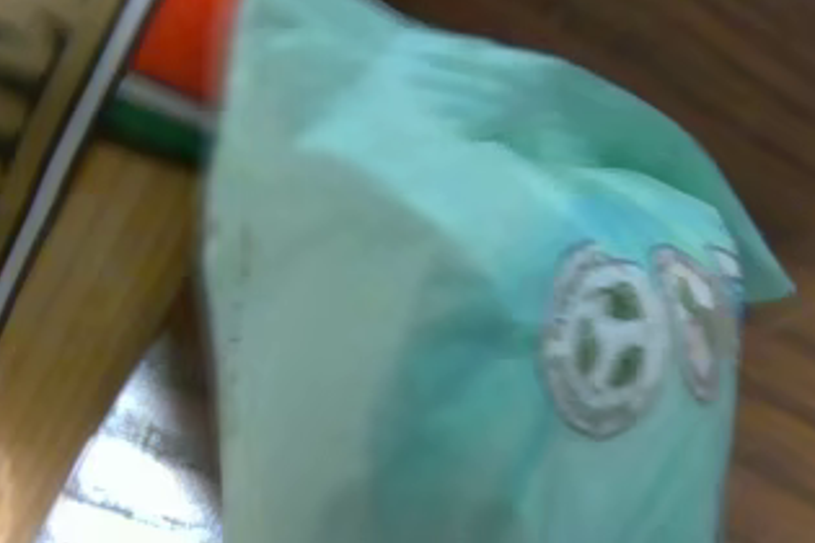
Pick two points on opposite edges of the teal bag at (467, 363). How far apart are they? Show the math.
True span ≈ 4.6 cm
Edge pixels: (214, 341), (732, 386)
Apparent span = sqrt((732 - 214)^2 + (386 - 341)^2) = 520 px
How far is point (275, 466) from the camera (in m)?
0.07
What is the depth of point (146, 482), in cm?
10.6
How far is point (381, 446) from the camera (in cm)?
6.4
